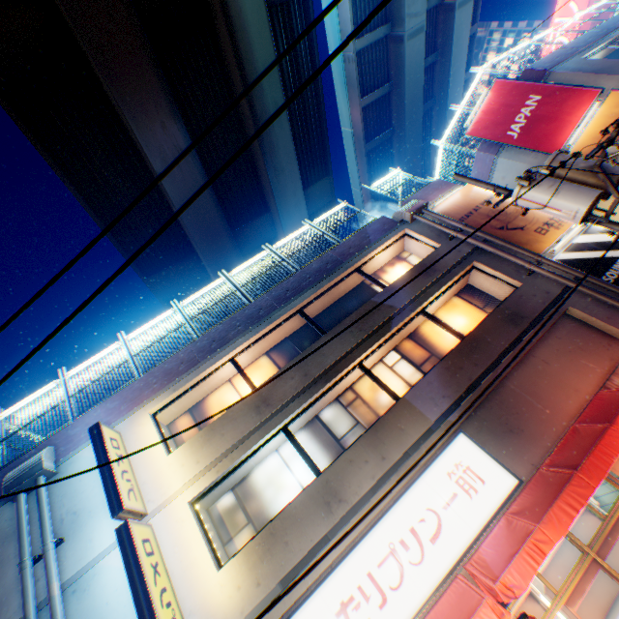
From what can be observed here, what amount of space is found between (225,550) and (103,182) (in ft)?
62.9

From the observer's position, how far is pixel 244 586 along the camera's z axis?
6227 millimetres

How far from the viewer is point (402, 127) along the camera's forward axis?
26.2 m

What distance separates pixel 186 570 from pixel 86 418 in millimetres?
5494

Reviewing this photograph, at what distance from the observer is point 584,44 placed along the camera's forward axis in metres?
15.0

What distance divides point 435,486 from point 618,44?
2169 centimetres

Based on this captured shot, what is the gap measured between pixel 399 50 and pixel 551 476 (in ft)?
89.1

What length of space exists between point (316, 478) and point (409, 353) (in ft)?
16.0

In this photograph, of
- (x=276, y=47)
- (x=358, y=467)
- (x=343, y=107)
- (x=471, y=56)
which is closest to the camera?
(x=358, y=467)

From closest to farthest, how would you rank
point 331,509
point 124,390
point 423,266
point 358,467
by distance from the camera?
1. point 331,509
2. point 358,467
3. point 124,390
4. point 423,266

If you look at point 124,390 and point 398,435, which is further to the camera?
point 124,390

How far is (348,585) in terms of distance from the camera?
6.14 metres

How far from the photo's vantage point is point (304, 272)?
11945 millimetres

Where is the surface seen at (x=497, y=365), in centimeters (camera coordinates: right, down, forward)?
(504, 149, 830)

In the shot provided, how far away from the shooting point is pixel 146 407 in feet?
30.3

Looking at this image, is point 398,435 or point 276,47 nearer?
point 398,435

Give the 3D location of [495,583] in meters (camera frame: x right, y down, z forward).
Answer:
(3.00, 4.41, 4.98)

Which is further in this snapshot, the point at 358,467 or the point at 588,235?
the point at 588,235

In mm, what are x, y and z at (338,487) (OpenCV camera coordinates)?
(673, 4070, 7059)

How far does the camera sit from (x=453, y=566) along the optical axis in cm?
607

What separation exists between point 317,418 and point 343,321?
3.10 meters

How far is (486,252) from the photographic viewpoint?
10.9 meters

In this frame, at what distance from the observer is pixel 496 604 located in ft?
15.7
